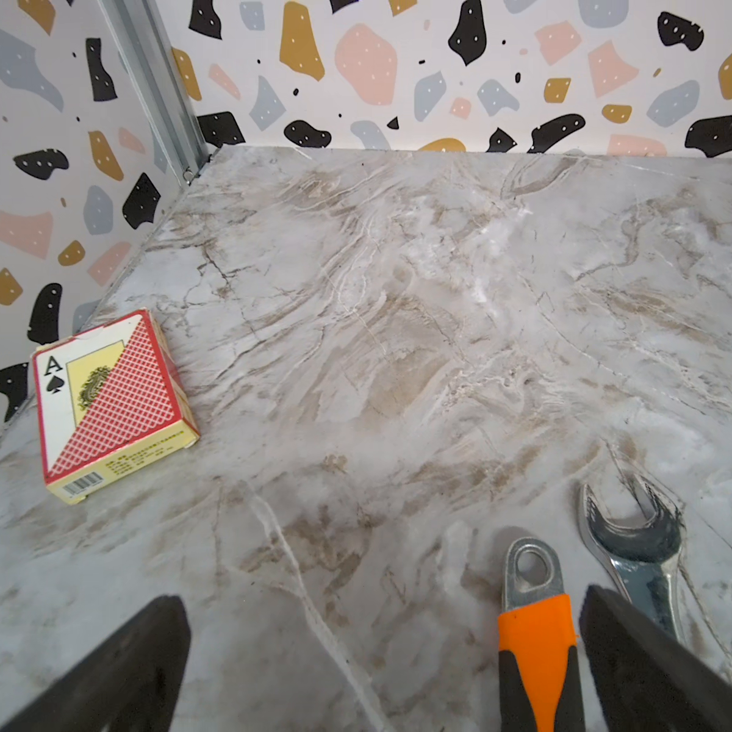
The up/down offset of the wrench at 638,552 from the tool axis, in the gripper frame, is 0.05 m down.
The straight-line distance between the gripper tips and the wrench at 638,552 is 0.13 m.
